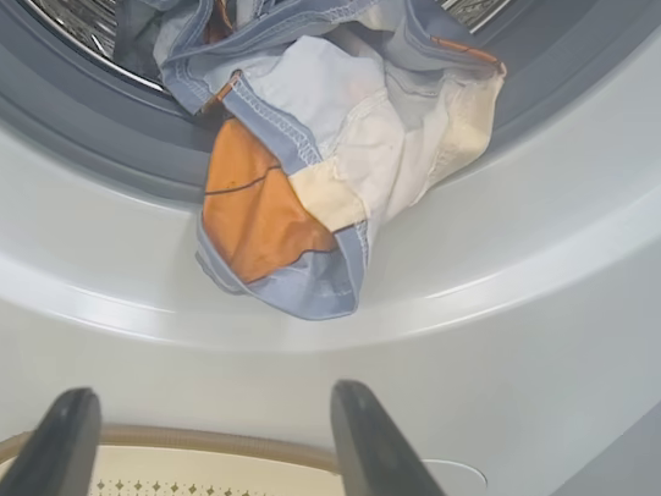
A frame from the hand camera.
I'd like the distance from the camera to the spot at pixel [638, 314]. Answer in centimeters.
Somewhere near 33.5 cm.

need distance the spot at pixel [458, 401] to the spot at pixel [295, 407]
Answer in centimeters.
Straight line: 9.8 cm.

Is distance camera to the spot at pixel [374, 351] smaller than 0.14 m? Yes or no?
No

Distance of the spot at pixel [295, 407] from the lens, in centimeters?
Close to 36.3 cm.

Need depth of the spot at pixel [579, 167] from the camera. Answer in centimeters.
It's 28.9 cm away.

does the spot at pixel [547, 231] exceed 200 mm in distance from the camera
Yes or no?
Yes

